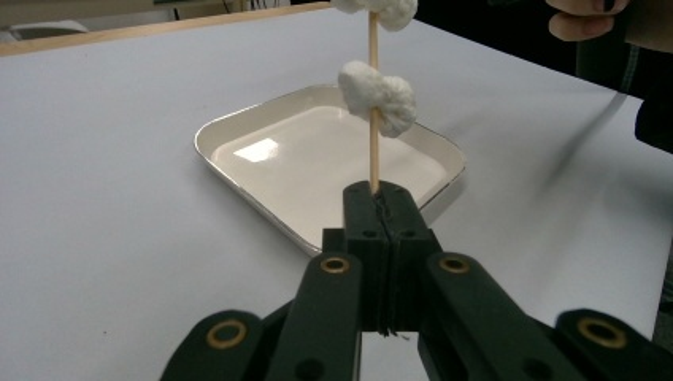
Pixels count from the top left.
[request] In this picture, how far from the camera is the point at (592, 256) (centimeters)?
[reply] 21.2 centimeters
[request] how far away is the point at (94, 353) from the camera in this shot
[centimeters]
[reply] 13.7 centimeters
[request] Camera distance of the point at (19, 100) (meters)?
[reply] 0.265 meters
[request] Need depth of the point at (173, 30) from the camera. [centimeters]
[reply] 42.1 centimeters
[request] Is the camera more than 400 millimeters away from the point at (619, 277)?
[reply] No
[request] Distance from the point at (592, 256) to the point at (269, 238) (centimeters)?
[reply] 19.9 centimeters
